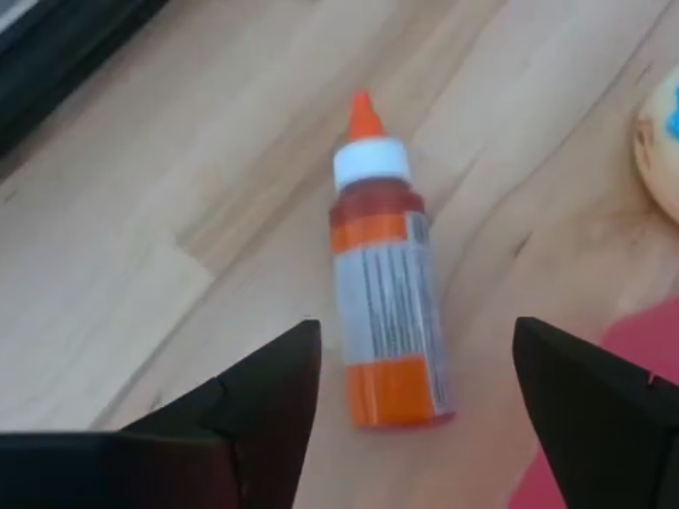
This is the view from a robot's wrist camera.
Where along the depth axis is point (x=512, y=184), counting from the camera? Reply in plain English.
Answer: It's roughly 184 mm from the lens.
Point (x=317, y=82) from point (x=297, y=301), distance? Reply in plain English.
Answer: roughly 93 mm
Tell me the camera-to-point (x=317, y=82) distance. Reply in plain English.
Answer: The camera is 195 mm from point (x=317, y=82).
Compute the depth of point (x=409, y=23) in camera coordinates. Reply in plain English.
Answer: Roughly 202 mm.
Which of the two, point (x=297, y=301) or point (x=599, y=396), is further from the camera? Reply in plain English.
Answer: Farther: point (x=297, y=301)
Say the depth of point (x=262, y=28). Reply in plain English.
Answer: The depth is 201 mm.
